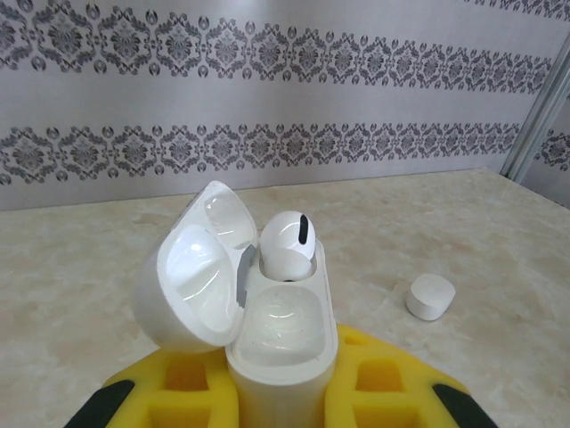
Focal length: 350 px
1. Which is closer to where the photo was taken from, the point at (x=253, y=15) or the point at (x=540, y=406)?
point at (x=540, y=406)
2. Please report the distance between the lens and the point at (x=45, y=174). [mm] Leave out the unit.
434
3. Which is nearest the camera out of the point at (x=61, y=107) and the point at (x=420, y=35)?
point at (x=61, y=107)
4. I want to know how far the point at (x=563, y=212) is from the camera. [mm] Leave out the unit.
644
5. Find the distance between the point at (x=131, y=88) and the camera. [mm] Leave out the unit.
425
